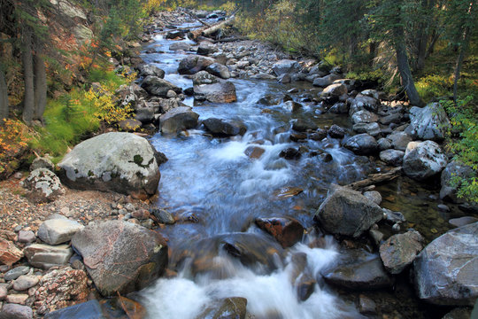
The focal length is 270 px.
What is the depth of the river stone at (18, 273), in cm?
365.0
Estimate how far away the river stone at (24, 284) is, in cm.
351.0
